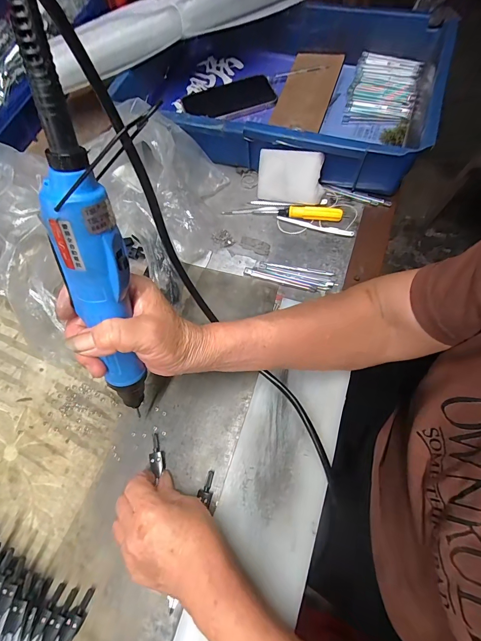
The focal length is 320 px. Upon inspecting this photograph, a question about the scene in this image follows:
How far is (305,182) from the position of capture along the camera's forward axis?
1.336 feet

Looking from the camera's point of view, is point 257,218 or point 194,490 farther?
point 257,218

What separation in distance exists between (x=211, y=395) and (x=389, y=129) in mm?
445

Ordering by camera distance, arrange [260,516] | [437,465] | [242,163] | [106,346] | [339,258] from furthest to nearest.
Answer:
[242,163] → [339,258] → [260,516] → [437,465] → [106,346]

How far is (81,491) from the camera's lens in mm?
320

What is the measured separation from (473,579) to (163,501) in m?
0.223

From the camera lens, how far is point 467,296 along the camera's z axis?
0.750ft

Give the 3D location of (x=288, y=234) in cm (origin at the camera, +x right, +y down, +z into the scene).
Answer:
(6.3, -11.3, 42.1)

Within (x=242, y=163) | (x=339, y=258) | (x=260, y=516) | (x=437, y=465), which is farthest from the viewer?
(x=242, y=163)

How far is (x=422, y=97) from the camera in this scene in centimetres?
46.6

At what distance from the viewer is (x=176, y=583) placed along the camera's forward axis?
0.779 ft

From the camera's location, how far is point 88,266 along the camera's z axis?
0.603 feet

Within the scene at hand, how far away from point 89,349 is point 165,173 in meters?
0.263

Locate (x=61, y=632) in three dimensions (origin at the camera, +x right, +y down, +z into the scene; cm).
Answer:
(-15.5, 27.1, 26.9)

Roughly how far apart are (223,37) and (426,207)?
940 millimetres

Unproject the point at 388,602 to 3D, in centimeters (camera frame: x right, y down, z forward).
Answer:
(15.4, 29.4, 32.7)

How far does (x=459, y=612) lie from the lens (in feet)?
0.696

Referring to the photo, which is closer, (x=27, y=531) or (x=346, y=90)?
(x=27, y=531)

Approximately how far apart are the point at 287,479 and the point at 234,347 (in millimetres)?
144

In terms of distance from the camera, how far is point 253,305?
1.278 feet

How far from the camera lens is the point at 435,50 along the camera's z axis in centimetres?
45.3

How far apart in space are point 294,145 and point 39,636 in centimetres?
55.5
